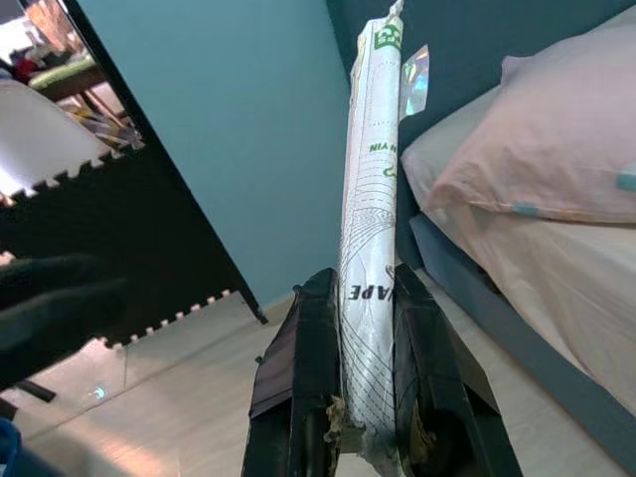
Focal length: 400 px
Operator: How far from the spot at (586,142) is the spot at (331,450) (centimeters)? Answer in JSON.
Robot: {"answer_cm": 43.4}
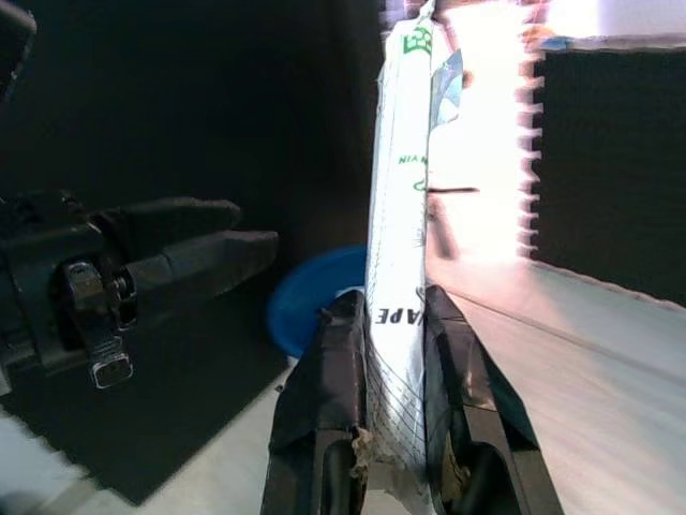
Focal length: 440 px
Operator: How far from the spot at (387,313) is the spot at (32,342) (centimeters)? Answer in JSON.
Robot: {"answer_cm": 10.6}
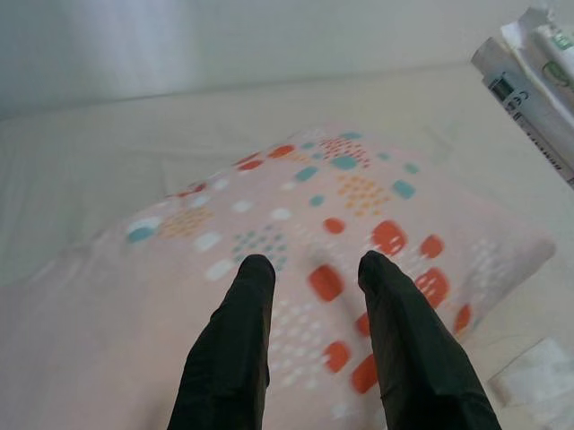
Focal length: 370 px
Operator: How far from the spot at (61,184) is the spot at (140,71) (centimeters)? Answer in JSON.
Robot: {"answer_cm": 32.5}
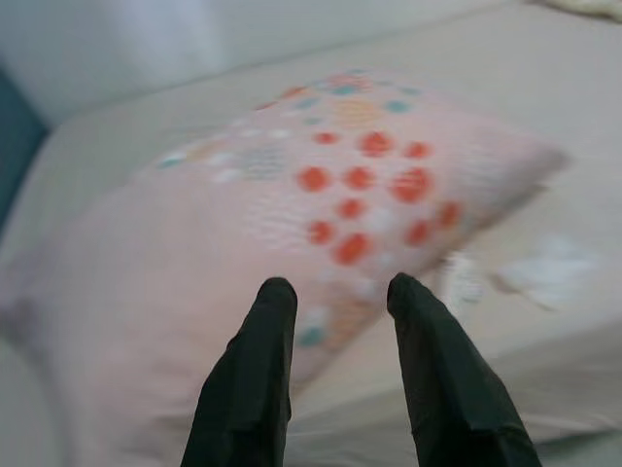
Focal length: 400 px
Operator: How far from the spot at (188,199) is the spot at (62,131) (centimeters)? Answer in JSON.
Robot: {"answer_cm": 69.6}
